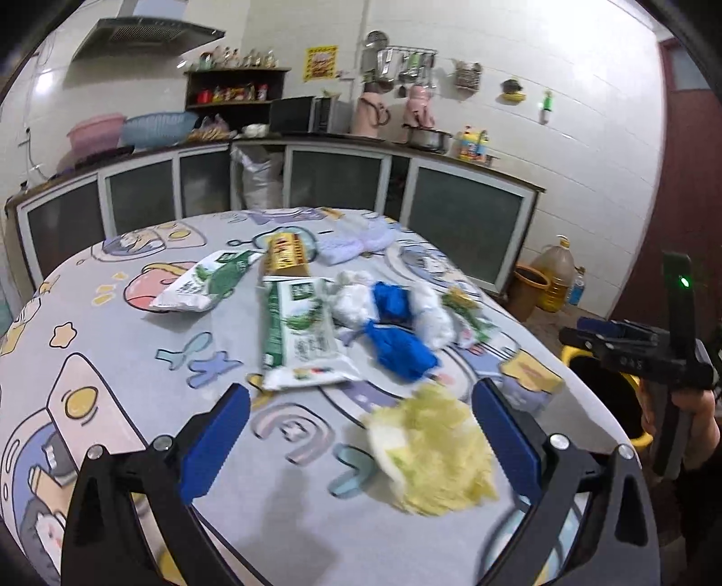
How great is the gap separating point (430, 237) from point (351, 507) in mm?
1356

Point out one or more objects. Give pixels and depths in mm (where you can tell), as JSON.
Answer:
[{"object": "yellow box", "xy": [286, 254], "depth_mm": 380}, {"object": "blue crumpled wad", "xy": [396, 332], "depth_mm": 288}, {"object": "small torn green wrapper", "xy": [469, 315], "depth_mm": 336}, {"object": "white-and-green packet", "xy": [203, 283], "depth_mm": 303}, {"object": "table", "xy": [113, 360]}]

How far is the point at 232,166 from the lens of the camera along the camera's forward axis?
1.479 m

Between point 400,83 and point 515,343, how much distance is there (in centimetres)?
187.3

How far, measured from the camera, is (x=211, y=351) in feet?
0.818

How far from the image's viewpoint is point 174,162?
1.087 m

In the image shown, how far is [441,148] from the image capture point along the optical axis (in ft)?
3.979

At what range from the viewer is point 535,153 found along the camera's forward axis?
1.347m

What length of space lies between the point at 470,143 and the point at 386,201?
2.392ft

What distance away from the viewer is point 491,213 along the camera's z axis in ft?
3.883

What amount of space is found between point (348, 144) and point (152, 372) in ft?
4.539

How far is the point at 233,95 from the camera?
1.558 metres

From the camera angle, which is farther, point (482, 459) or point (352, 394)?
point (352, 394)

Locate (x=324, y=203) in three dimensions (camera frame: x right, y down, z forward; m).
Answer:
(-0.207, -0.588, 1.488)

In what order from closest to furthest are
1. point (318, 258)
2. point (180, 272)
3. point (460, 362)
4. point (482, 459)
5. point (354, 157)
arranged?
point (482, 459) < point (460, 362) < point (180, 272) < point (318, 258) < point (354, 157)

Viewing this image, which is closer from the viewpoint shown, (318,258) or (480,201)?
(318,258)

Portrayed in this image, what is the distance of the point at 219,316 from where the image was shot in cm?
29.7

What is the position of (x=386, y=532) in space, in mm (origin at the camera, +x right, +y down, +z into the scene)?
(16, 143, 133)
